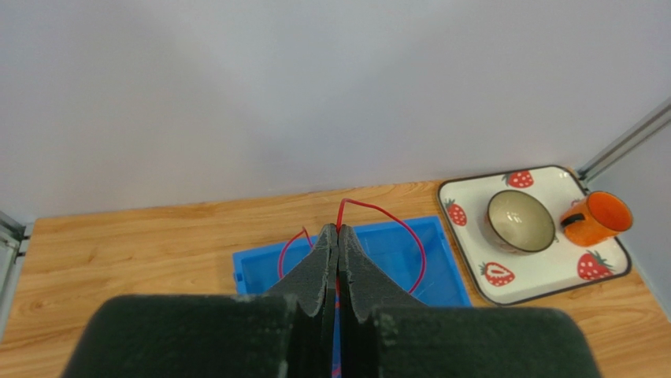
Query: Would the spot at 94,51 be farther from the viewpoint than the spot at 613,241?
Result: No.
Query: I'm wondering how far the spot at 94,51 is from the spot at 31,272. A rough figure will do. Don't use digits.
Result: Forty centimetres.
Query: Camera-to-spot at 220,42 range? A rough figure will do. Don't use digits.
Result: Thirty-seven centimetres.
